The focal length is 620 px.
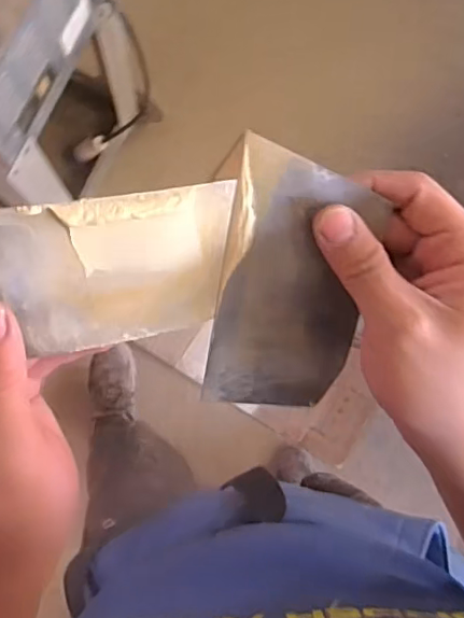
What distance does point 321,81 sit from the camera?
2176mm

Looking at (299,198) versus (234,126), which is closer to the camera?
(299,198)

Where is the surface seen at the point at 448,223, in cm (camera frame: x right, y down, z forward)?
(9.6, -3.8, 27.5)

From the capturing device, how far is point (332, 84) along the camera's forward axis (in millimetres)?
2177

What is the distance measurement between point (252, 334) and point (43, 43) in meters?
0.788

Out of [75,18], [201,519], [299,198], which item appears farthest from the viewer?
[75,18]

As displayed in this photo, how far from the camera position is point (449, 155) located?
211.2 cm

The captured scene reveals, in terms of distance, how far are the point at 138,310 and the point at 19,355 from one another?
0.058 m

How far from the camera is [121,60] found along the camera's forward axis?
131.3 cm

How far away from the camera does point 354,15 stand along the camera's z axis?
79.95 inches

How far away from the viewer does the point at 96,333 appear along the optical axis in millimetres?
285

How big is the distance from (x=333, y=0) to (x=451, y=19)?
0.383 metres

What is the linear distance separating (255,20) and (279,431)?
1386 mm

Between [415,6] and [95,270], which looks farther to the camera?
[415,6]

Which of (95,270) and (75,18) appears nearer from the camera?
(95,270)

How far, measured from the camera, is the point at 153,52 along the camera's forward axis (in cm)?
210.9

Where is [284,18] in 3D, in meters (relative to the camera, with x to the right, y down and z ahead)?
(0.178, -0.987, 2.066)

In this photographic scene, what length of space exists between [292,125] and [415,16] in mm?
546

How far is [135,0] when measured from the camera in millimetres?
2006

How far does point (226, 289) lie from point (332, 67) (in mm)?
2056

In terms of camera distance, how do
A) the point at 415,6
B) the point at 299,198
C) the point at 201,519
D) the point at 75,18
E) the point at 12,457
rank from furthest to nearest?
1. the point at 415,6
2. the point at 75,18
3. the point at 201,519
4. the point at 299,198
5. the point at 12,457

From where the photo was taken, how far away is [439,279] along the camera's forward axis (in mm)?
281

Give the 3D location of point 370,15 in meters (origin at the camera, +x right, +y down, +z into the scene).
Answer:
(0.458, -0.971, 2.015)
